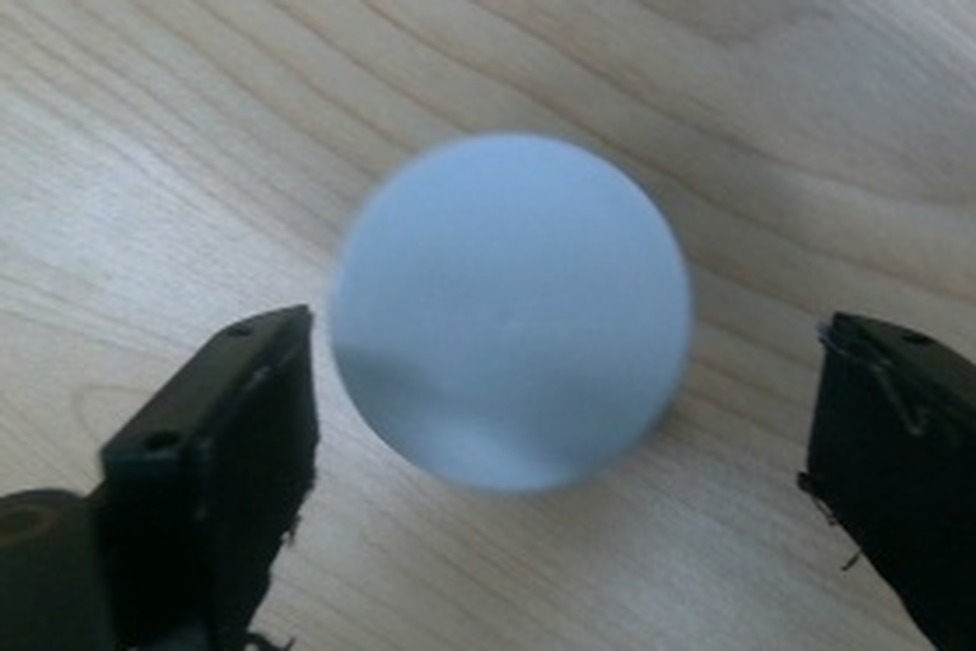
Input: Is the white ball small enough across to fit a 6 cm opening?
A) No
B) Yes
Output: B
